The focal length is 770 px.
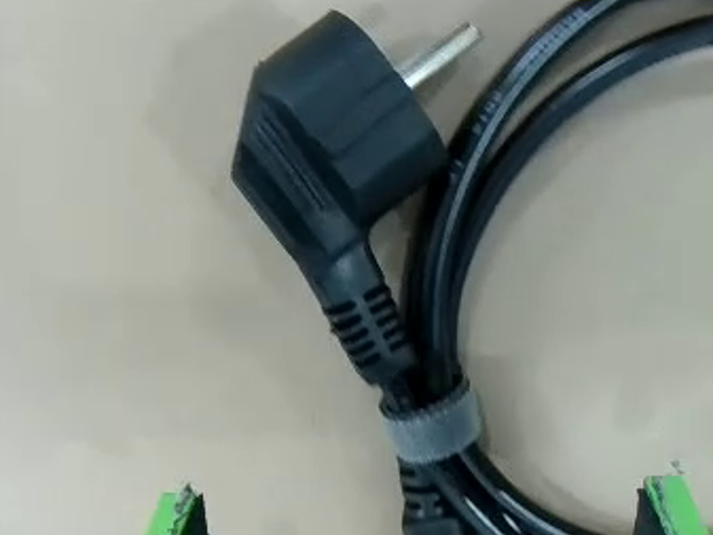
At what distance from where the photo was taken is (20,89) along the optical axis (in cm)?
16.9

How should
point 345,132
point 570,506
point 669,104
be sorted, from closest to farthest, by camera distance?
point 345,132, point 669,104, point 570,506

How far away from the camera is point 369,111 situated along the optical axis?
0.132m

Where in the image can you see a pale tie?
(428,415)

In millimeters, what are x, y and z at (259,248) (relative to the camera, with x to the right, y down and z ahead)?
(-22, -4, 170)

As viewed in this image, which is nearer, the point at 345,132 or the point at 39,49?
the point at 345,132

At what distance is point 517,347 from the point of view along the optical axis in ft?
0.552

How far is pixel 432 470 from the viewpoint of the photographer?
16.2 cm

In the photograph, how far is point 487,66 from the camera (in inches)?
6.16

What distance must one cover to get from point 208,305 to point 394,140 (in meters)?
0.066

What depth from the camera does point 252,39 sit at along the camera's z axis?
0.528ft

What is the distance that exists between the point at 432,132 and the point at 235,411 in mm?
85

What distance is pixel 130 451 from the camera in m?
0.185

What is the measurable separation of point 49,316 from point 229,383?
0.049 m

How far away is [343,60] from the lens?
0.131 meters

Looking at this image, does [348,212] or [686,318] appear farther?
[686,318]

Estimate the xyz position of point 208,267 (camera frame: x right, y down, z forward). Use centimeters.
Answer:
(-3.4, 0.0, 17.3)

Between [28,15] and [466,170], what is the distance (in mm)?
109
